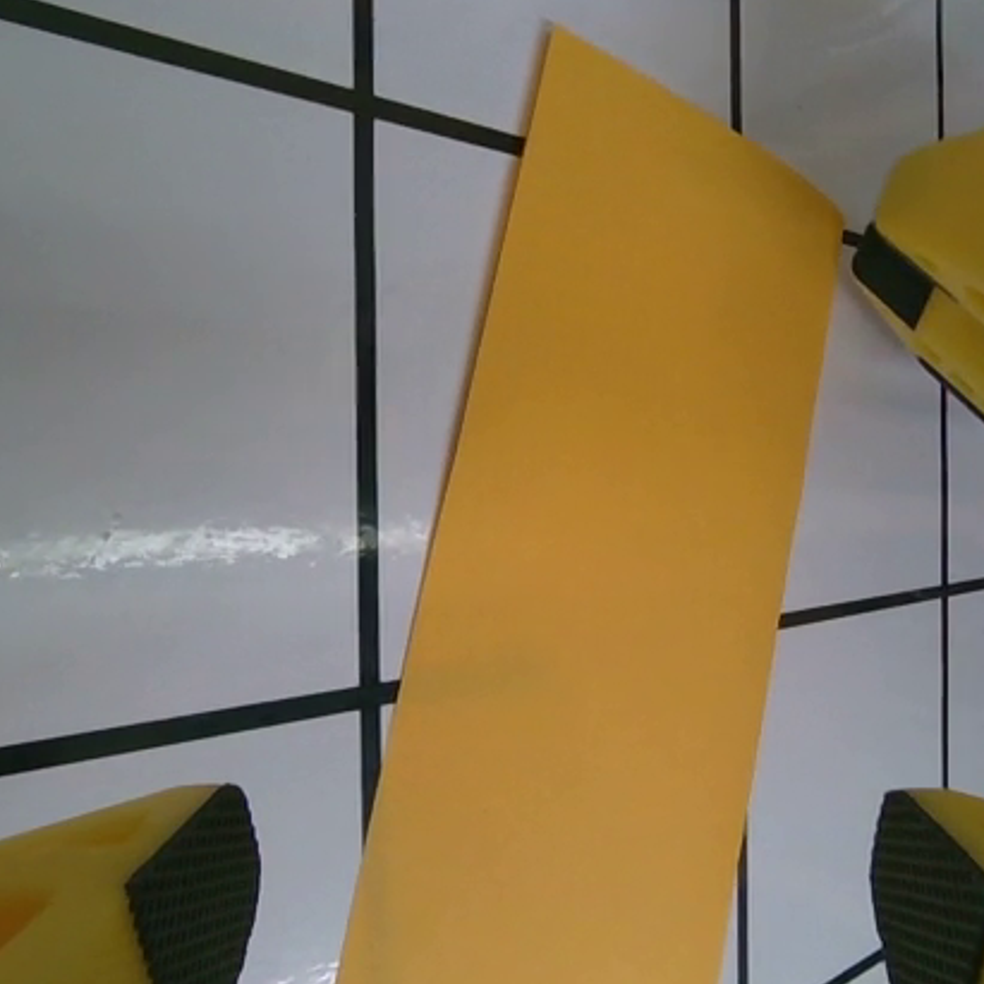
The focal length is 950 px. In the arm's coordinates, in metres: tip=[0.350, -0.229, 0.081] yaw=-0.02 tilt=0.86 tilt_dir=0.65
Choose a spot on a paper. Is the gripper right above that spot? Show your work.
Paper: at (542, 899)
Where the gripper would land: (253, 718)
Gap right in the picture ~ 0.060 m
Gap up in the picture ~ -0.044 m
Picture right, in the arm's axes = (cos(yaw), sin(yaw)) = (cos(-0.02), sin(-0.02)) = (1.000, -0.020)
Picture up, in the arm's axes = (-sin(yaw), cos(yaw)) = (0.020, 1.000)
Move = gap right * picture right + gap up * picture up = 0.060 * (1.000, -0.020) + (-0.044) * (0.020, 1.000) = (0.059, -0.045) m
Target = tip + move = (0.350, -0.229) + (0.059, -0.045) = (0.409, -0.274) m
Distance to move = sqrt(0.059**2 + (-0.045)**2) = 0.074 m
Lined up (within 0.02 m)? 0.074 >= 0.02, so no
